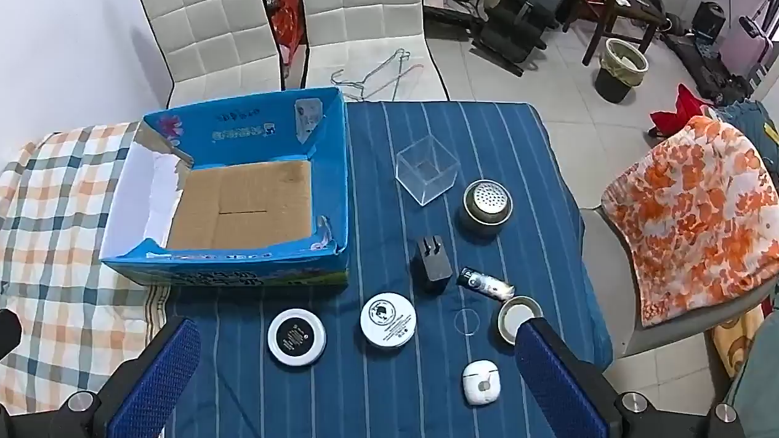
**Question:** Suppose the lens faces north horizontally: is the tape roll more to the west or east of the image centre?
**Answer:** East

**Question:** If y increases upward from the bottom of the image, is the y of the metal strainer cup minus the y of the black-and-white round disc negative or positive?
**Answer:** Positive

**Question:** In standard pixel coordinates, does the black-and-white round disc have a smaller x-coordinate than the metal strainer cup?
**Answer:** Yes

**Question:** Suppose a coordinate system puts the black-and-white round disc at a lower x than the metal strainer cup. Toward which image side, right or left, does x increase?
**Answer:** Right

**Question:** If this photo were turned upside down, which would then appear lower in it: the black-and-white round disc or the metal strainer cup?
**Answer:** The metal strainer cup

